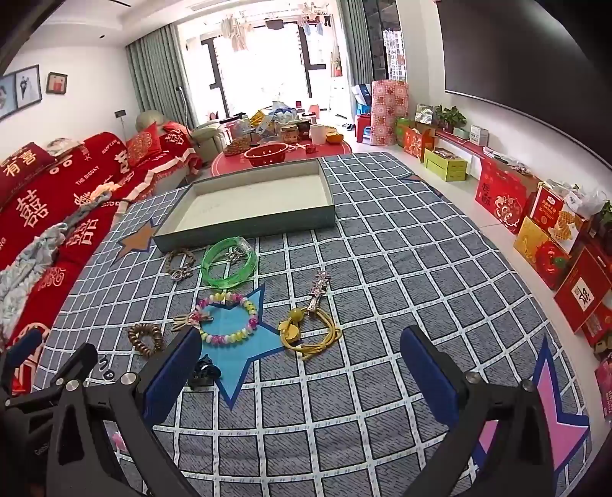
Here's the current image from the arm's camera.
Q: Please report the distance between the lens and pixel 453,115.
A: Around 5.1 ft.
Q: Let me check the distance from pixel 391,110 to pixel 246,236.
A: Around 8.5 ft.
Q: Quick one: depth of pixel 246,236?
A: Around 1.1 ft.
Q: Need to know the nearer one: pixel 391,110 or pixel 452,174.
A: Pixel 452,174.
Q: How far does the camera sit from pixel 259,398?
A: Around 0.6 ft.
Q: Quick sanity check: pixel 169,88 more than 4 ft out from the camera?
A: Yes.
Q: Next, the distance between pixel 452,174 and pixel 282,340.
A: Around 6.5 ft.
